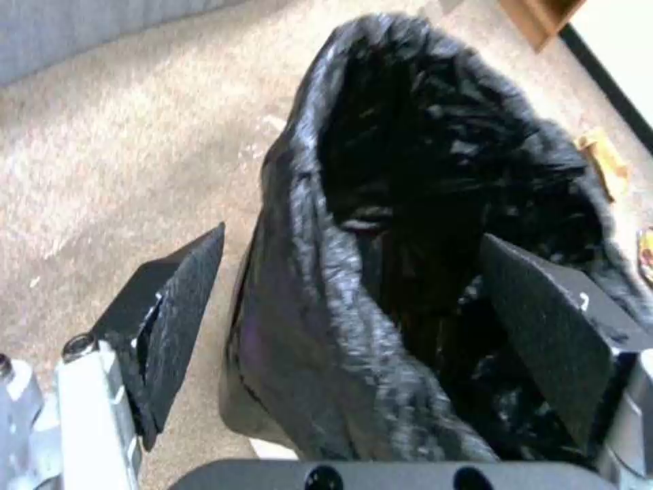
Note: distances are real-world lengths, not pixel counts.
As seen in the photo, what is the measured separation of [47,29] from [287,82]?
31.6cm

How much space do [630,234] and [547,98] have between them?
0.390m

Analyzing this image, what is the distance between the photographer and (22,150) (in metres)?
0.360

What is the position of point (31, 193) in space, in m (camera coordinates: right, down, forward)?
(-0.313, -0.040, 0.351)

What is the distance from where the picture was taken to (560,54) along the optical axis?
1259 millimetres

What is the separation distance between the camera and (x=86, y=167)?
1.260 ft

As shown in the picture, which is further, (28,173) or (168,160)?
(168,160)

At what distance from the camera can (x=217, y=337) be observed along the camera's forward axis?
1.254 ft

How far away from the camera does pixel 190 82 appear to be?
483mm

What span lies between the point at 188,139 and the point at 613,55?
1643mm

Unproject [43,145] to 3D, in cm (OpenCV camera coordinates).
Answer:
(-31.7, -8.3, 37.1)

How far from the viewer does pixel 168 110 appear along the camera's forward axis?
454 millimetres

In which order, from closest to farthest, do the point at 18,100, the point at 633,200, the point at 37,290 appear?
1. the point at 37,290
2. the point at 18,100
3. the point at 633,200

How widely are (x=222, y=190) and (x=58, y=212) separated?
179mm

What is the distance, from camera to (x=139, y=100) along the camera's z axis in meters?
0.439

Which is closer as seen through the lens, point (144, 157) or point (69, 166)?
point (69, 166)

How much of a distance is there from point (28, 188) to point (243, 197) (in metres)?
0.231

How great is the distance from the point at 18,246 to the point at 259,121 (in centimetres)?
31.2

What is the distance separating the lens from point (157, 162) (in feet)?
1.394

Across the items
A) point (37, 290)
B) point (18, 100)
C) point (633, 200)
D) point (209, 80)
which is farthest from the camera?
point (633, 200)

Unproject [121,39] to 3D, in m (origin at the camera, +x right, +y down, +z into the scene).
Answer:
(-0.278, -0.208, 0.449)

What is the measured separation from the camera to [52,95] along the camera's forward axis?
0.391 m

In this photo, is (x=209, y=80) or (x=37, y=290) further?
(x=209, y=80)
